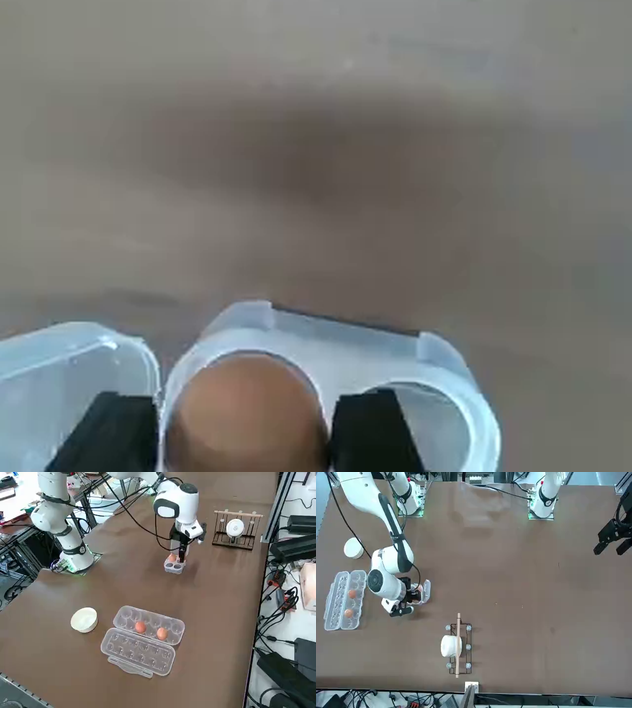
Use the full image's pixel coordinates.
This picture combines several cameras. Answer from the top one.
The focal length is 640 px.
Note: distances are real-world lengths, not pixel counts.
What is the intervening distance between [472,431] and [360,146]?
0.095 m

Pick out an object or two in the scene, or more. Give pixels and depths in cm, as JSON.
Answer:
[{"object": "brown egg", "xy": [244, 431], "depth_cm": 12.6}]

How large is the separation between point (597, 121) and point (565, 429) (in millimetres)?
108

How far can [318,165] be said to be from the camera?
20.8cm

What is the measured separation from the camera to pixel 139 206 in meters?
0.215

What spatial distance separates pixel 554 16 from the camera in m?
0.192

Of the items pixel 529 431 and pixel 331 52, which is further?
pixel 529 431

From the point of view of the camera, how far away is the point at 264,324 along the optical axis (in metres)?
0.201

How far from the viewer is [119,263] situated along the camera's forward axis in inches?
8.69

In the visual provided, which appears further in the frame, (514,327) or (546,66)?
(514,327)

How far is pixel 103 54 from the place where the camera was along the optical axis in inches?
7.96

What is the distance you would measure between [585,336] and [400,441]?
0.424ft

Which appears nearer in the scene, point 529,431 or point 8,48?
point 8,48

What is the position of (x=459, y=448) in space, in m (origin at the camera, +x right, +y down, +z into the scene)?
(0.045, 0.067, 0.204)

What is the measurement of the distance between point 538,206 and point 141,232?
133 millimetres

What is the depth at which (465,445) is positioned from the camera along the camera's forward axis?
199 mm

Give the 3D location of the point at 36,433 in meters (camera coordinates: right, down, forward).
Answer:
(-0.087, 0.062, 0.194)

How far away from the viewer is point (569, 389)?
0.224 metres
